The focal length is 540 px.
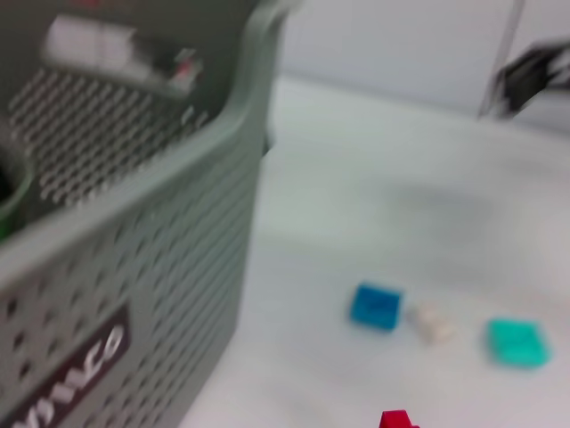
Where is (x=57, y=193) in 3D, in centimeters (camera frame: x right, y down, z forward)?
(-15.9, -1.7, 39.1)

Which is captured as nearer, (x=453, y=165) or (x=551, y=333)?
(x=551, y=333)

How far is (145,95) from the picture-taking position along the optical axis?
33.5 cm

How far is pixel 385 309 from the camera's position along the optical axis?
36.5 cm

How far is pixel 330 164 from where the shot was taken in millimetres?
586

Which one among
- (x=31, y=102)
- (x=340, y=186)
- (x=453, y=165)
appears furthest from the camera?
(x=453, y=165)

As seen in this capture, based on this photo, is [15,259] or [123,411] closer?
[15,259]

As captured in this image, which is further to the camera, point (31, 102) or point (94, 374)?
point (31, 102)

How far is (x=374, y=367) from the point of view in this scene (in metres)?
0.333

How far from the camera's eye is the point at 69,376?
16.5 cm

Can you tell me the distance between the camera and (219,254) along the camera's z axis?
10.12 inches

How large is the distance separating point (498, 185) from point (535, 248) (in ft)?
0.398

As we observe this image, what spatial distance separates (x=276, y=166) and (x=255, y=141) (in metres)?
0.307

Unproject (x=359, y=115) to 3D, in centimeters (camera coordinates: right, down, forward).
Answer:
(10.8, -13.9, 73.8)

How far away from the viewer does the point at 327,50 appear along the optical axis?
32.68 inches

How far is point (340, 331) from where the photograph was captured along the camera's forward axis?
35.8 centimetres

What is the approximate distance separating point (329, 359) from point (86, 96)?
0.227 meters

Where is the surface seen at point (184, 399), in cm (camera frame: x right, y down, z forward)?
(-4.6, 8.8, 26.5)

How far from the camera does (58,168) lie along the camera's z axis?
0.382m

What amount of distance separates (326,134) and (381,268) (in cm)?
27.9

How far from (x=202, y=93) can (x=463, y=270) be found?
255 millimetres

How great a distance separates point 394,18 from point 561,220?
39.4cm

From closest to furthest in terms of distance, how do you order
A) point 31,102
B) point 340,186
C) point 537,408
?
1. point 537,408
2. point 31,102
3. point 340,186
